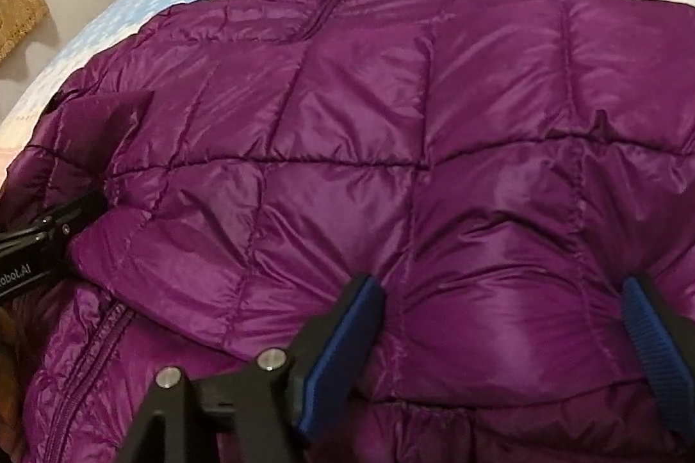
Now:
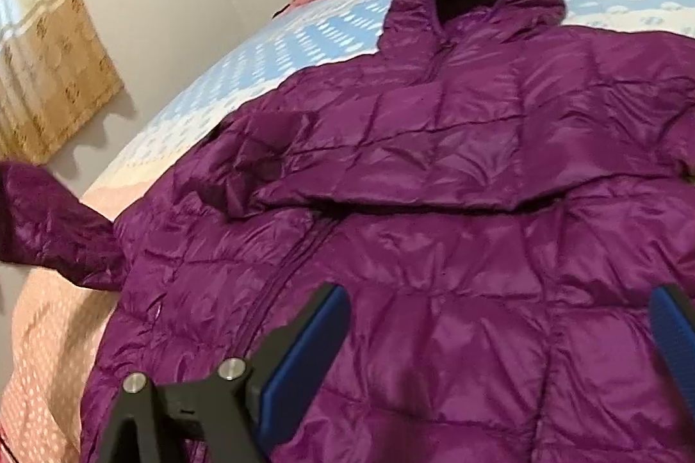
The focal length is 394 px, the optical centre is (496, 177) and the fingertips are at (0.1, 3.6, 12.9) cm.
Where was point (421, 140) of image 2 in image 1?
[242, 183]
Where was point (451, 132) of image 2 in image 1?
[290, 178]
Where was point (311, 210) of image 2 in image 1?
[99, 295]
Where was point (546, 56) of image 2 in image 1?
[487, 21]
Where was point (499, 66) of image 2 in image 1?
[406, 27]
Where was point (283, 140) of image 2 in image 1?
[100, 151]
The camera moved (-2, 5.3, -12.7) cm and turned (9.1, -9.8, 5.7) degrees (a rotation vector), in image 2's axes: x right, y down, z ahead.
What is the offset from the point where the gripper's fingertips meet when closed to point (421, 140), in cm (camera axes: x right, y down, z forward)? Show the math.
Match in image 1: (242, 183)
Lens distortion: noticeable, but triangulation still works here
Without the rotation = (242, 183) rotated by (-9.1, 9.8, -5.7) degrees = (330, 263)
Disparity in y = 263 - 140 = 123 px
Pixels from centre = 263 - 177 = 86 px
Depth = (focal length × move down - pixels from centre × move ahead) / disparity = (394 × 5.3 - 86 × (-12.7)) / 123 = (2088.2 - (-1092.2)) / 123 = 3180.4 / 123 = 25.9 cm
Right of the camera = (x - centre x) × depth / focal length = (421 - 496) × 25.9 / 394 = -4.9 cm
Down from the camera = (y - centre y) × depth / focal length = (140 - 177) × 25.9 / 394 = -2.4 cm
From the fingertips = (right, down, depth) - fingertips = (-4.9, -2.4, 25.9) - (0.1, 3.6, 12.9) = (-5.0, -6.0, 13.0) cm
Between the fingers? no
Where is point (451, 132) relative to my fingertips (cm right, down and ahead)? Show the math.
Match in image 1: (290, 178)
Lens distortion: noticeable, but triangulation still works here
Without the rotation = (290, 178) rotated by (-9.1, 9.8, -5.7) degrees = (371, 255)
Disparity in y = 255 - 132 = 123 px
Pixels from centre = 255 - 177 = 78 px
Depth = (focal length × move down - pixels from centre × move ahead) / disparity = (394 × 5.3 - 78 × (-12.7)) / 123 = (2088.2 - (-990.6)) / 123 = 3078.8 / 123 = 25.0 cm
Right of the camera = (x - centre x) × depth / focal length = (451 - 496) × 25.0 / 394 = -2.9 cm
Down from the camera = (y - centre y) × depth / focal length = (132 - 177) × 25.0 / 394 = -2.9 cm
From the fingertips = (right, down, depth) - fingertips = (-2.9, -2.9, 25.0) - (0.1, 3.6, 12.9) = (-3.0, -6.5, 12.1) cm
Between the fingers? no
